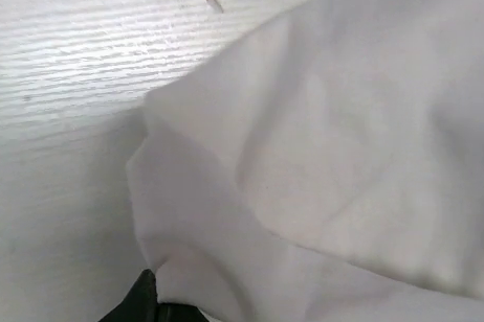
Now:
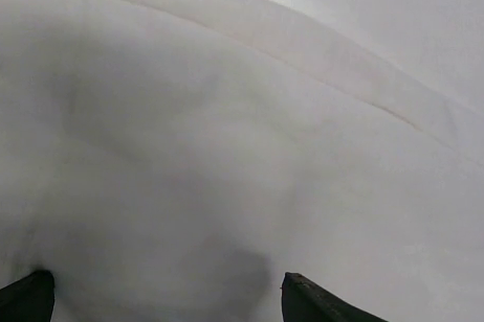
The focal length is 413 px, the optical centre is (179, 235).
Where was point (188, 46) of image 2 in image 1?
out of view
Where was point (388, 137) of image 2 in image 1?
[151, 210]
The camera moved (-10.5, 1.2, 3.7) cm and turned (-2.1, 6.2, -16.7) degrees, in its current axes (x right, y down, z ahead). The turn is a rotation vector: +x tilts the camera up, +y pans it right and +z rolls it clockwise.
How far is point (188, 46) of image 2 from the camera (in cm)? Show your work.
Match in image 1: out of view, so can't triangulate
Estimated depth: about 12.8 cm
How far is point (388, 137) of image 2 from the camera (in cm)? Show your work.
Match in image 1: (151, 210)
Lens distortion: small
With the camera's turn undone = (151, 210) rotated by (2.1, -6.2, 16.7) degrees = (117, 181)
Parallax in x = 117 - 388 = -271 px
Pixels from centre = 117 - 179 = -62 px
Depth = (focal length * move right - pixels from centre * move ahead) / parallax = (413 * (-10.5) - (-62) * 3.7) / (-271) = (-4336.5 - (-229.4)) / (-271) = -4107.1 / (-271) = 15.2 cm
